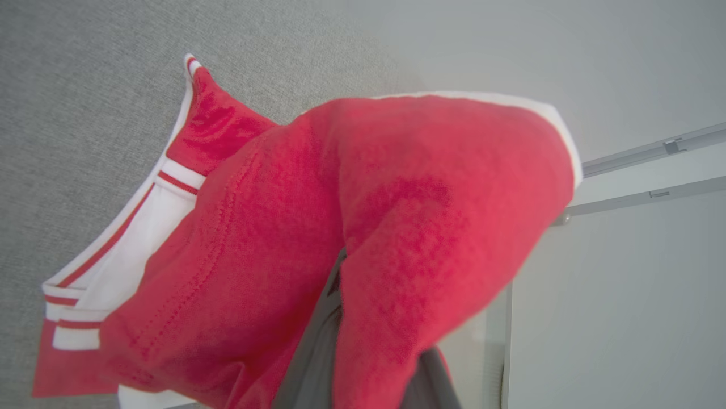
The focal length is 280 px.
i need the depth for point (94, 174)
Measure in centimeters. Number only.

13.4

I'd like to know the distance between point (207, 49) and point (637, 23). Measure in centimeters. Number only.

66.3

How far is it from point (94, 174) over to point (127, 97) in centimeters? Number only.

4.5

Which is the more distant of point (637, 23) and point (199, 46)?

point (637, 23)

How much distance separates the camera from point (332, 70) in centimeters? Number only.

23.4

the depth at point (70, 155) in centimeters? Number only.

12.8

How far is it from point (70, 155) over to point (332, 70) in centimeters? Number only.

18.0

